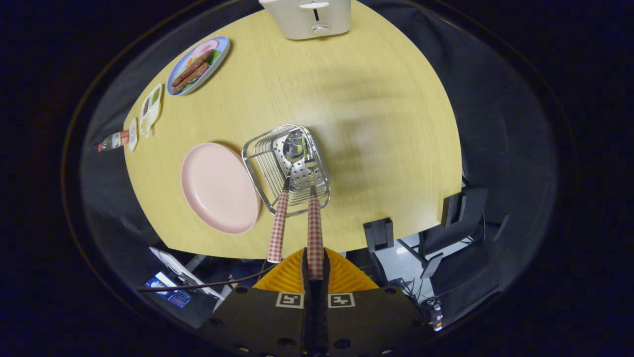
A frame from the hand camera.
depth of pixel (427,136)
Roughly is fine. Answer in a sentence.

It's 8 inches away.

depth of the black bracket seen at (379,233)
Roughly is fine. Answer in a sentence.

It's 10 inches away.

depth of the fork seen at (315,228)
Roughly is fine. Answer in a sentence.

It's 5 inches away.

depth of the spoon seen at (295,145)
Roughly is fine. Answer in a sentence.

It's 9 inches away.

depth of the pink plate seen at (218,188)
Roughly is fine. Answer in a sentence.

It's 11 inches away.

